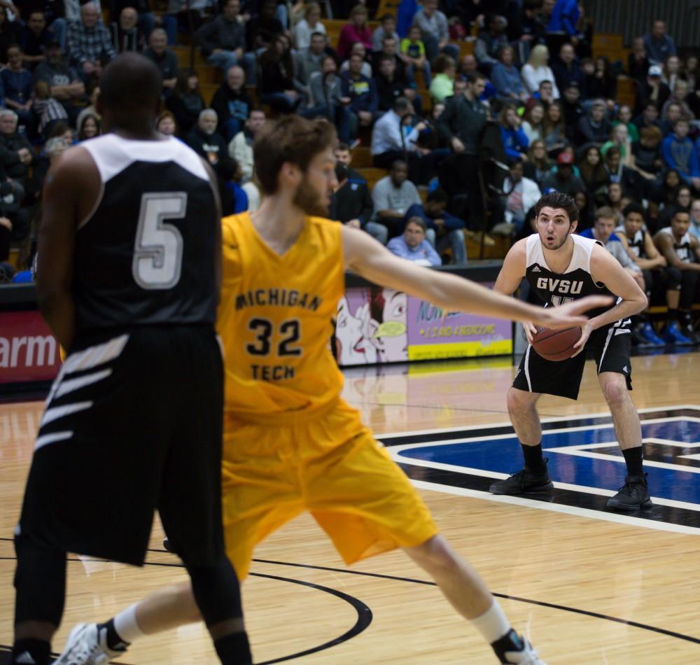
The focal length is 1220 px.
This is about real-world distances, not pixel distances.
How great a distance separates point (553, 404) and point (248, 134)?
5.62 meters

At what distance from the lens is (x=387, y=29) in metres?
16.7

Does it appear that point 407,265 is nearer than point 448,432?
Yes

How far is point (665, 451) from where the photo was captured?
834 cm

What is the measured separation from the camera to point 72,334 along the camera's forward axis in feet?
10.0

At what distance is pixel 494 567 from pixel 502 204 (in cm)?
1063

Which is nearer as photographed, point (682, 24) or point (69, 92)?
point (69, 92)

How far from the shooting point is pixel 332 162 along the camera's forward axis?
3453 millimetres

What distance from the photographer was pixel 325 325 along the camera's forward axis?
3.54 metres

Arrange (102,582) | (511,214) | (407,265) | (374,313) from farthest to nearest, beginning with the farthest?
(511,214), (374,313), (102,582), (407,265)

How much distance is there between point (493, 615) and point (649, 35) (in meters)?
19.1

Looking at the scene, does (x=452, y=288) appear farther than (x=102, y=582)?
No

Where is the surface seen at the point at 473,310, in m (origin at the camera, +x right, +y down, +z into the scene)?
(0.35, -0.06, 3.49)

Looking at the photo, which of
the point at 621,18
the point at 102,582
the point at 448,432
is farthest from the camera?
the point at 621,18

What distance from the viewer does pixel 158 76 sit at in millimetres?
3121

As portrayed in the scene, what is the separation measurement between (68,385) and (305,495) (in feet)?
2.62

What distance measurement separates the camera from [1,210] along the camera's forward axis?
39.7 feet

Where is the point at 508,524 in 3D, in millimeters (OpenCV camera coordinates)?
(815, 988, 6285)

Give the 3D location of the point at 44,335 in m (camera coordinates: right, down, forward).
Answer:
(-2.88, 0.03, 11.51)

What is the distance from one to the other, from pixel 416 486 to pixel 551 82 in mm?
11781

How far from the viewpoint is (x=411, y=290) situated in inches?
137

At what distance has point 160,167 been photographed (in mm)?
3072

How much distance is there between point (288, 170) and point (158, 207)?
0.48 m
